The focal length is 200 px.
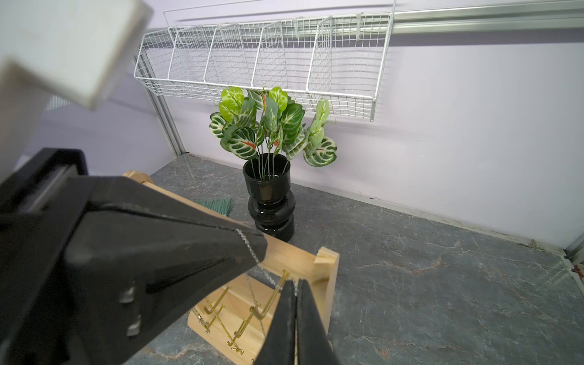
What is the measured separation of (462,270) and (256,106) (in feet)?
1.66

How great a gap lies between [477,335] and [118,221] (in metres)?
0.49

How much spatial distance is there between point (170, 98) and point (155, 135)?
13.7cm

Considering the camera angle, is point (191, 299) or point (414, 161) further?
point (414, 161)

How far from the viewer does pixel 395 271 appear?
0.41 metres

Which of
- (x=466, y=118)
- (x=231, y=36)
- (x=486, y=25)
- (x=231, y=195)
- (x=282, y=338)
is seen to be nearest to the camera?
(x=282, y=338)

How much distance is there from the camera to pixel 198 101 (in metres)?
0.68

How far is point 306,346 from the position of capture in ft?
0.20

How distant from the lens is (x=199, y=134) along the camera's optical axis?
753 millimetres

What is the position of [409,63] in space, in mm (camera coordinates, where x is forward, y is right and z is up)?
(387, 221, 201)

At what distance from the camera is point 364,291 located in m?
0.39

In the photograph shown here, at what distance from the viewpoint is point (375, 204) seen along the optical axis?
556mm

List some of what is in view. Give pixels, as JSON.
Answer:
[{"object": "gold hook", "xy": [282, 282]}]

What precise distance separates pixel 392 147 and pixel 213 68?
20.01 inches

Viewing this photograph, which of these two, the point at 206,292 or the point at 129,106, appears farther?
the point at 129,106

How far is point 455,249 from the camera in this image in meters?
0.44

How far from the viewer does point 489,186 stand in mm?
434

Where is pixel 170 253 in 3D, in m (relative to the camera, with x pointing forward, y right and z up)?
(0.077, -0.046, -0.027)
